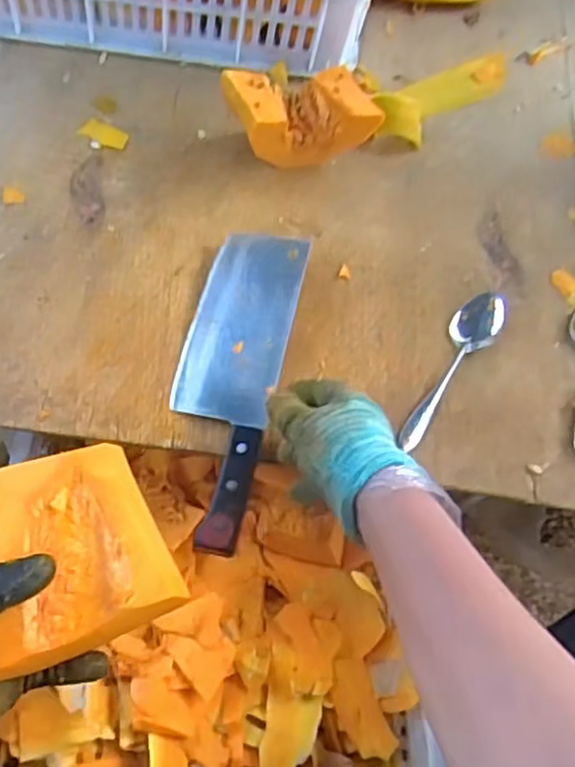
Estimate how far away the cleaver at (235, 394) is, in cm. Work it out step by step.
Edges: (275, 235), (196, 549)
Actual size ≈ 26.5 cm
Size in the image = sqrt((275 - 196)^2 + (549 - 235)^2) = 324 px
Focal length ≈ 660 px
Distance = focal length * actual size / size in the image = 660 * 26.5 / 324 = 54.0 cm
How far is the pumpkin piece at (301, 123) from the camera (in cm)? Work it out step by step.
Edges: (236, 117), (384, 113)
Actual size ≈ 14.2 cm
Size in the image = sqrt((384 - 236)^2 + (117 - 113)^2) = 148 px
Distance = focal length * actual size / size in the image = 660 * 14.2 / 148 = 63.3 cm
